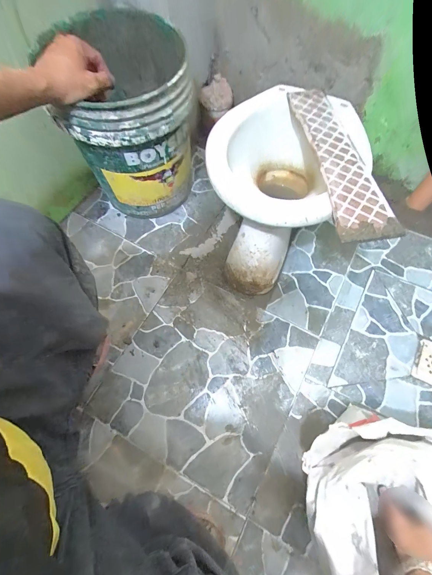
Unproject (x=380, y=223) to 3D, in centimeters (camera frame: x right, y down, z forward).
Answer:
(26.2, -10.0, 41.6)

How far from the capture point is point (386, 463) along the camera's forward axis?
16.68 inches

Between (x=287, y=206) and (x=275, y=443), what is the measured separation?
47.0 cm

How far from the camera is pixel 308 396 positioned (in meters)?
0.565

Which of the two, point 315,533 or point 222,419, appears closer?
point 315,533

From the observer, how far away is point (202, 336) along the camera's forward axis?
626mm

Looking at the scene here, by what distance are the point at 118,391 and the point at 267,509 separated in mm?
383

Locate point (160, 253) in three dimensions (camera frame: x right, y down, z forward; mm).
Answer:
(-150, -89, 723)

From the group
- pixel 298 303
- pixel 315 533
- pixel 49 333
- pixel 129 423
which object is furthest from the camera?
pixel 298 303

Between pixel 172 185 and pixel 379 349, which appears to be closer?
pixel 379 349

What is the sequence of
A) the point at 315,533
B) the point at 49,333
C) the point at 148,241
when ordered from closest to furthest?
the point at 49,333, the point at 315,533, the point at 148,241

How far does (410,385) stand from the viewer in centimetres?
56.8

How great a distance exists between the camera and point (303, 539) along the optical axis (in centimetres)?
45.8

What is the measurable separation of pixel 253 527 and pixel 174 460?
19.1cm

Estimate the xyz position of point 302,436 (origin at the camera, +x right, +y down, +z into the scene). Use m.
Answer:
(0.181, 0.315, 0.533)

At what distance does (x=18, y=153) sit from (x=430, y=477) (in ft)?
3.361

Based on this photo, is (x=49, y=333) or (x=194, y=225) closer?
(x=49, y=333)

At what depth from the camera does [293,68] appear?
76.1 centimetres

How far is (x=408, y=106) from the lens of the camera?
2.221ft

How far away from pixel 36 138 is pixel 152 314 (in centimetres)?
43.8

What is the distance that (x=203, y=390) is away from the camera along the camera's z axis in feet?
1.884

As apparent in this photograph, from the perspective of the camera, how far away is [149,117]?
1.650 ft

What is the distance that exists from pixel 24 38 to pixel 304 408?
0.873m
